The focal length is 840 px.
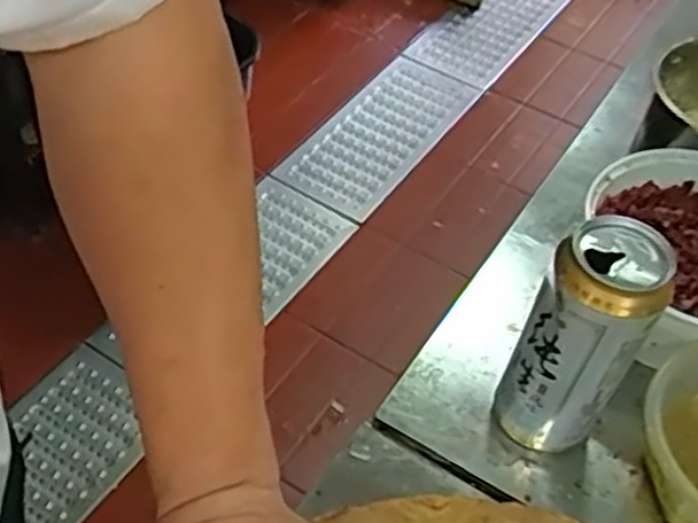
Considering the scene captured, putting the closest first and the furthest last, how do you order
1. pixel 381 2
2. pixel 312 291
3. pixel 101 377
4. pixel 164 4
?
pixel 164 4
pixel 101 377
pixel 312 291
pixel 381 2

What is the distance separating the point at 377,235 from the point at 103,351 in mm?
628

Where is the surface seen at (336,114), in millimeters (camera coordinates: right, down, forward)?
(-32, -360, 2076)

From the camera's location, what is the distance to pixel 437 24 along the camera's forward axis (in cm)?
240.1

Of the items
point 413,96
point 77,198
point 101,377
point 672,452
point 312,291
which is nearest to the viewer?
point 77,198

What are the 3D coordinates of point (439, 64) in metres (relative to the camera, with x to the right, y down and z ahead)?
(0.235, -0.519, 2.266)

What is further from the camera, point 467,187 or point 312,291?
point 467,187

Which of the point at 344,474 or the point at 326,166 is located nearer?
the point at 344,474

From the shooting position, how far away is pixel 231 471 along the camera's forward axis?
0.403 m

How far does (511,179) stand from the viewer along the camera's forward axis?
1974mm

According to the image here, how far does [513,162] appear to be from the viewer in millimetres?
2014

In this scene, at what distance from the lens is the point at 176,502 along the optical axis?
394 mm

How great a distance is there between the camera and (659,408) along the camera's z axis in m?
0.524

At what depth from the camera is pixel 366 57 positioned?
2.266 meters

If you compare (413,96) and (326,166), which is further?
(413,96)

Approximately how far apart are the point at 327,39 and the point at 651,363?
5.830 ft

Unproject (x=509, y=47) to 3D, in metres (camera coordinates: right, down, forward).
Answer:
(0.432, -0.580, 2.347)

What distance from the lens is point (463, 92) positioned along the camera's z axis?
7.164 ft

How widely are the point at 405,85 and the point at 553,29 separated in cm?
52.6

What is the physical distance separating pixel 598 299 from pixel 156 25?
0.264 metres

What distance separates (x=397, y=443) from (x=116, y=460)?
0.976 m

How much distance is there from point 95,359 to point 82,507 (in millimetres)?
283

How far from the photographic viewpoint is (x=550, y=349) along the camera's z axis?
19.19 inches
